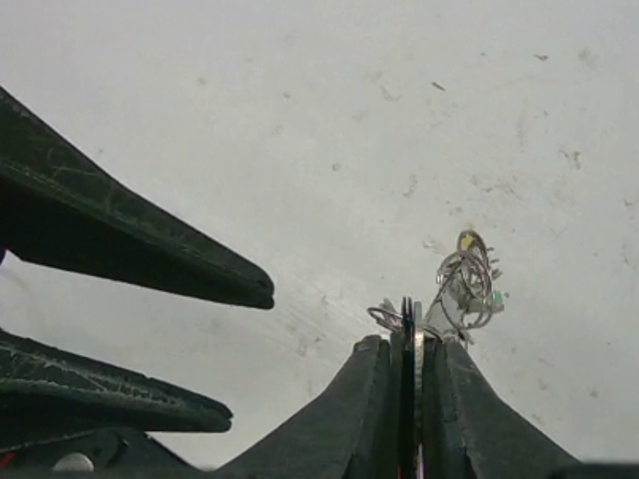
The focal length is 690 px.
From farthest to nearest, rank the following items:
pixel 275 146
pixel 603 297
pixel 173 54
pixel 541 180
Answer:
pixel 173 54 → pixel 275 146 → pixel 541 180 → pixel 603 297

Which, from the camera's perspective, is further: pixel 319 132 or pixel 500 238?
pixel 319 132

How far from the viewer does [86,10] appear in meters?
0.627

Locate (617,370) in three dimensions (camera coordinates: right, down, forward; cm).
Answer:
(21.5, 9.4, 46.9)

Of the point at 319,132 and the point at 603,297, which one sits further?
the point at 319,132

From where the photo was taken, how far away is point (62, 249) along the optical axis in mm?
174

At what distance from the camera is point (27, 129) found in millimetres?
150

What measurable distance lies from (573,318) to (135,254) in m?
0.399

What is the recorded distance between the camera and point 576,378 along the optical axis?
47.0cm

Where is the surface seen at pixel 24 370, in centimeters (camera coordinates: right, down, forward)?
(-5.5, 2.5, 13.8)

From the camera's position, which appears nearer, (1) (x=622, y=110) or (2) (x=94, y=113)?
(1) (x=622, y=110)

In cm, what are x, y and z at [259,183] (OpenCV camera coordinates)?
(-4.4, -4.3, 55.2)

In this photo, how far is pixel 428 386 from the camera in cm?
11.5

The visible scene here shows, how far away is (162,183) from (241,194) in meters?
0.063

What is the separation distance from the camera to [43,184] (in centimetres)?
14.8

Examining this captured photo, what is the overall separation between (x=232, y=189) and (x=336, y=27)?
0.169 metres

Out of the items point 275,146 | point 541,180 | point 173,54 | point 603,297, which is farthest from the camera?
point 173,54

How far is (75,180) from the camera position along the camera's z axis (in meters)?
0.151

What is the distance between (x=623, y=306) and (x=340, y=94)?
281mm

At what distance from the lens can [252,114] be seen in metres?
0.574

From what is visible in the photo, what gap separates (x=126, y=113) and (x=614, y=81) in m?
0.402

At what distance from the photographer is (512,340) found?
0.486 m

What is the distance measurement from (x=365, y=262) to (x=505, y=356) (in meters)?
0.124
